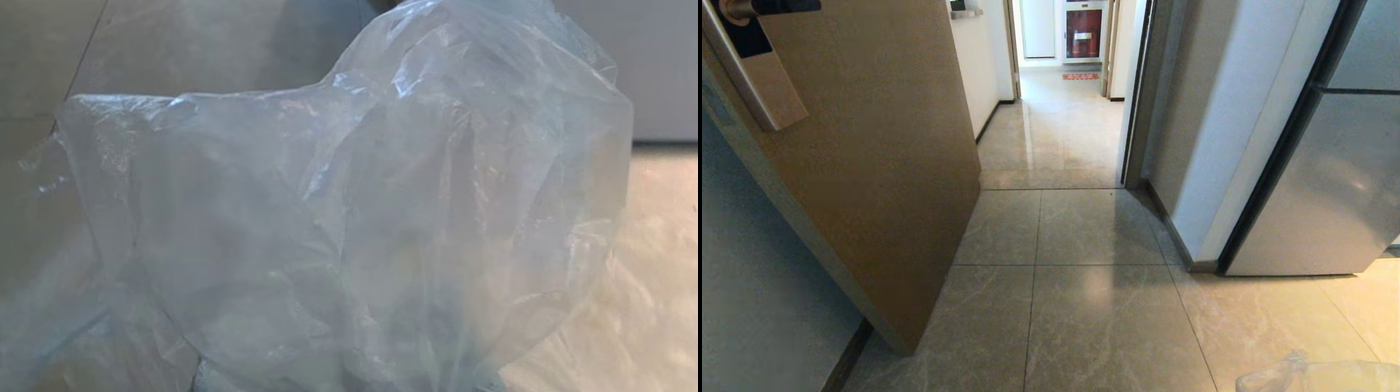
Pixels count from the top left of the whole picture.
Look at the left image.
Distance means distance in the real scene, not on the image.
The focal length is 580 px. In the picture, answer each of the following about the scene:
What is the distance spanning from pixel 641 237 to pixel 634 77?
25.0 centimetres

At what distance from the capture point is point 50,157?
38.79 inches

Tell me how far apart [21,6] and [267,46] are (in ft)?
2.083

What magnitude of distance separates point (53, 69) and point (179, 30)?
0.952 ft

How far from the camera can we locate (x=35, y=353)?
754mm

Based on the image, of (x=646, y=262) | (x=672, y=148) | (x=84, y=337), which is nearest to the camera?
(x=84, y=337)

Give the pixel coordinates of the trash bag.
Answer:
(373, 217)

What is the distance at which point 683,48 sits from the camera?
93.9 centimetres

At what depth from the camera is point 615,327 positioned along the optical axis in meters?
0.871

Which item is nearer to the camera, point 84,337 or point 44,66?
point 84,337

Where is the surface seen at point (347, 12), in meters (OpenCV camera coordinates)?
(-0.007, -0.423, 1.344)

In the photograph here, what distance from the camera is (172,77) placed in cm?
116.4

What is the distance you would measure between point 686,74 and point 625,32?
0.147m

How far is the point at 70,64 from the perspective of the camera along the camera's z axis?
117.3cm

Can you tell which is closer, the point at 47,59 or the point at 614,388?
the point at 614,388

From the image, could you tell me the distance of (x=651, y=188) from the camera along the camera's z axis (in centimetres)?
104.2

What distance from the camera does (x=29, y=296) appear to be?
2.642 ft

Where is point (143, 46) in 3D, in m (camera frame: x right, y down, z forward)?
(-0.453, -0.330, 1.228)
